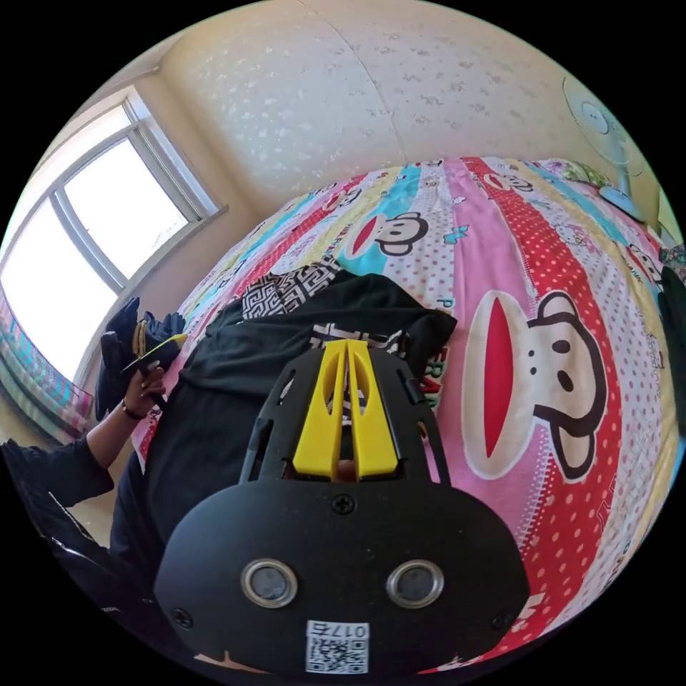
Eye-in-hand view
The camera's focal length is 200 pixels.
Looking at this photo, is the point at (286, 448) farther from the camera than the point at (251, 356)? No
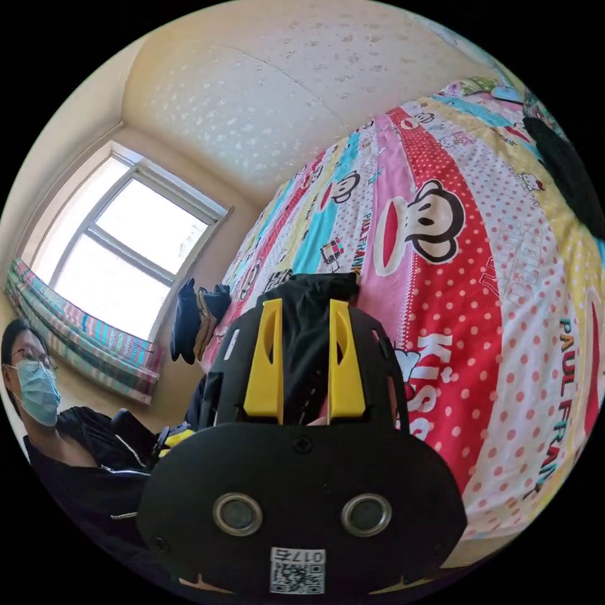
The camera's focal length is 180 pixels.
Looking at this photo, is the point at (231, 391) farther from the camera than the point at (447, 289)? No
